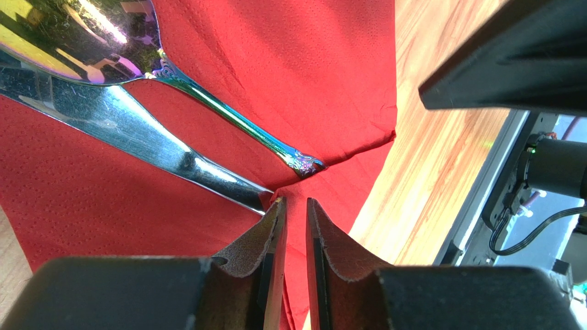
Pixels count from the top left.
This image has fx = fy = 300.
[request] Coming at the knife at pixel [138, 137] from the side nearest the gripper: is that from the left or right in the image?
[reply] right
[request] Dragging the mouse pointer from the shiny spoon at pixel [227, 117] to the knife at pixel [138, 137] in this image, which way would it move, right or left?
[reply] left
